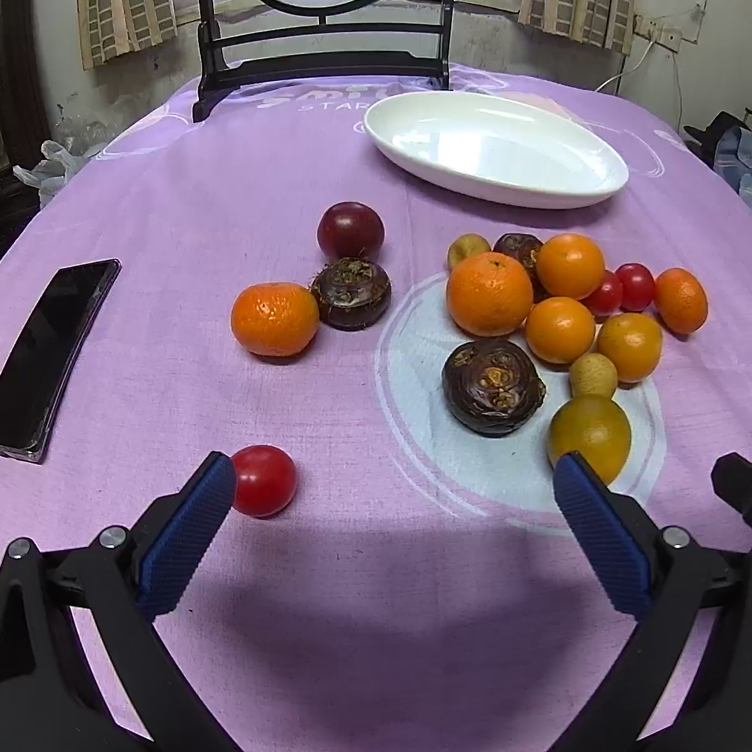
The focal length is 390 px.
Q1. From the camera, how far is the dark fruit @ (x=492, y=386)? No need to be exact.
A1. 159 mm

Q2. What would you say the width of the dark fruit @ (x=492, y=386) is? No need to be exact.
A2. 42 mm

Q3. Camera-to-small red tomato @ (x=265, y=472) range? No need to be exact.
A3. 132 mm

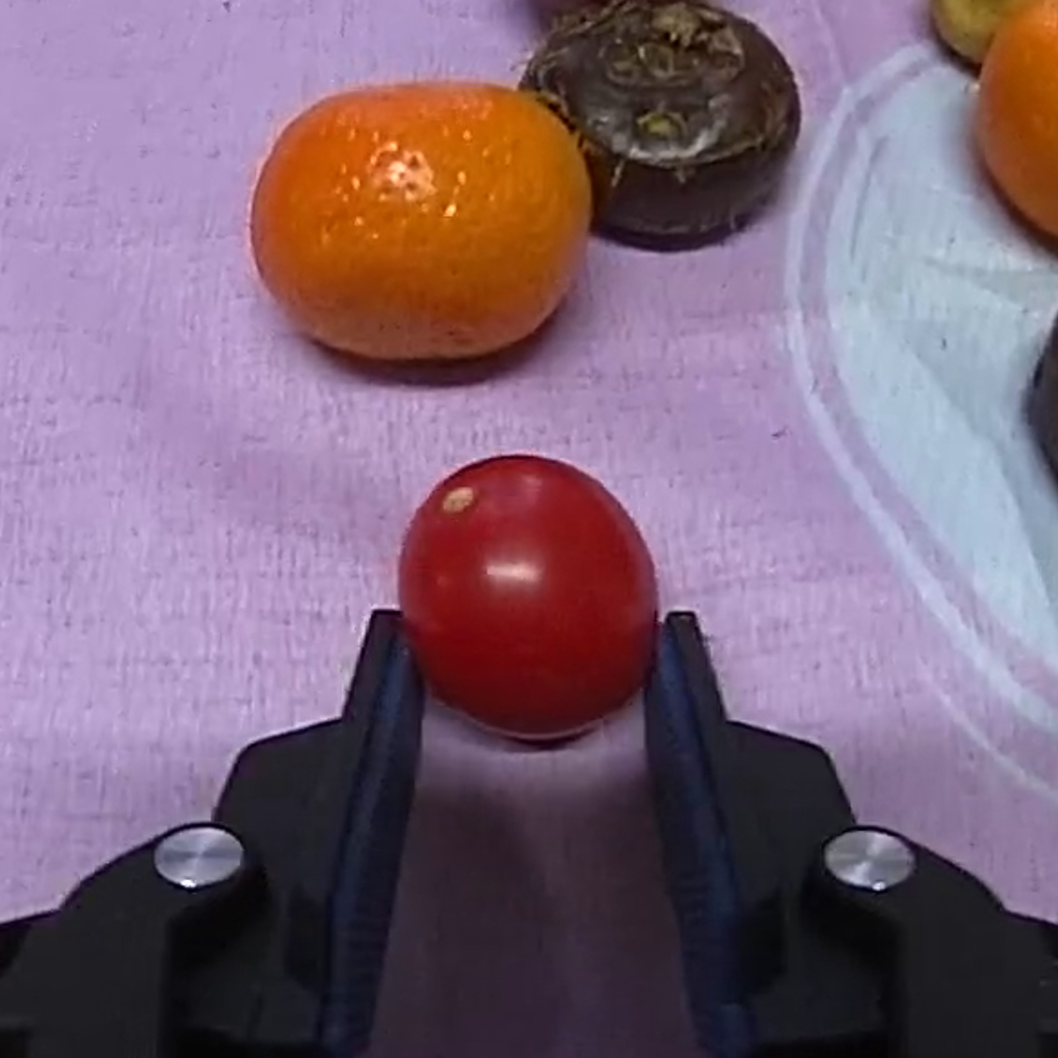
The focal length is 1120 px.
Q4. From the camera, how far is the red tomato @ (x=529, y=586)? No need to be exact.
A4. 107 mm

Q5. What would you say the width of the red tomato @ (x=529, y=586) is? No need to be exact.
A5. 27 mm

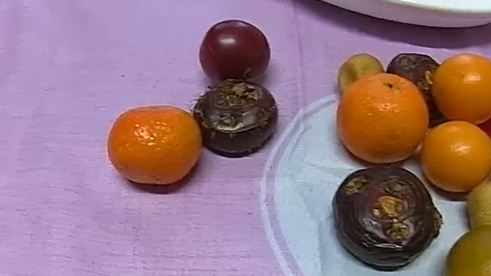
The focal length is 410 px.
Q6. From the camera, how far is the dark fruit @ (x=385, y=215)? No need to be exact.
A6. 158 mm

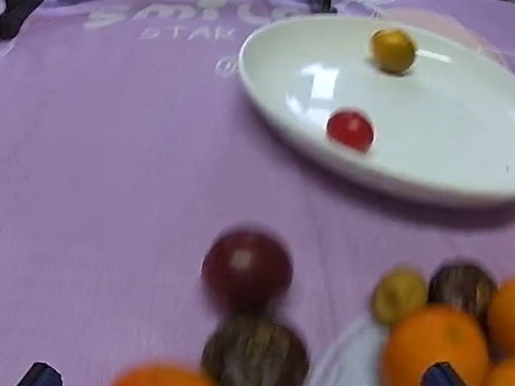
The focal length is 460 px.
Q7. From the camera, how far is the dark fruit @ (x=245, y=268)? No need to be exact.
A7. 186 mm

